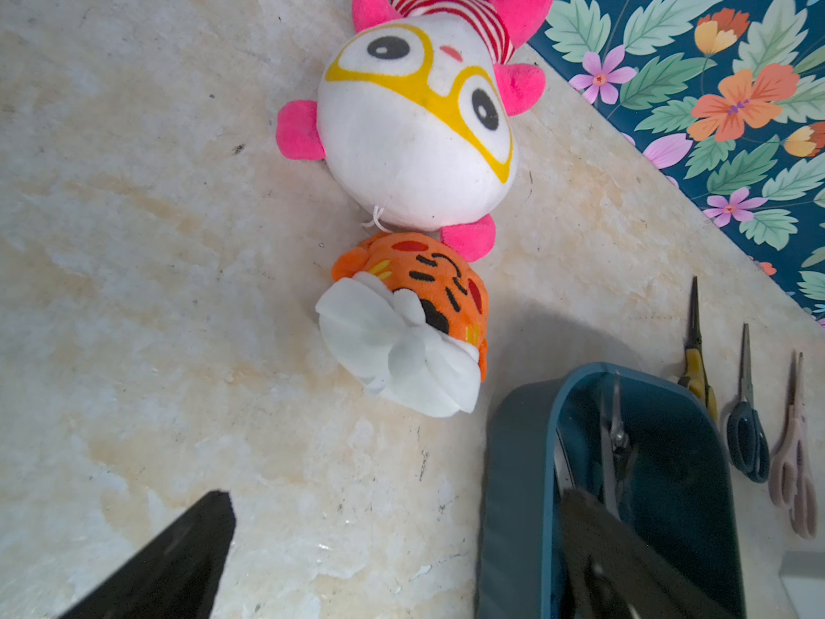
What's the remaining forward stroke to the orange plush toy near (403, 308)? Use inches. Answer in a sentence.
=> For the fingertips to be even with the orange plush toy near (403, 308), the arm must advance 3.2 inches.
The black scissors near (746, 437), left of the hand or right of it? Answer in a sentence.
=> To grasp the black scissors near (746, 437), the jaws have to slide right.
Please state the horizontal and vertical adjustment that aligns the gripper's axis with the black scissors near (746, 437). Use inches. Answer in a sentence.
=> The alignment correction needed for the black scissors near (746, 437) in the gripper's frame is 14.0 inches to the right and 7.1 inches down.
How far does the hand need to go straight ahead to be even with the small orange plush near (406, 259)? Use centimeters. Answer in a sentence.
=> The approach-axis offset between the TCP and the small orange plush near (406, 259) is 11.2 centimeters.
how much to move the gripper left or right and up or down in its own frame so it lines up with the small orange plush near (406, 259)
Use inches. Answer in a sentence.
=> To center the small orange plush near (406, 259) on the tool axis, the gripper moves 0.1 inches to the right and 1.1 inches up.
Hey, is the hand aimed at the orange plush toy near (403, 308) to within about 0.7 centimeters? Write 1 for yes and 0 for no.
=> 0
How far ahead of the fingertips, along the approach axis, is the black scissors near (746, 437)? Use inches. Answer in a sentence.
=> The axial distance from the jaws to the black scissors near (746, 437) is 7.9 inches.
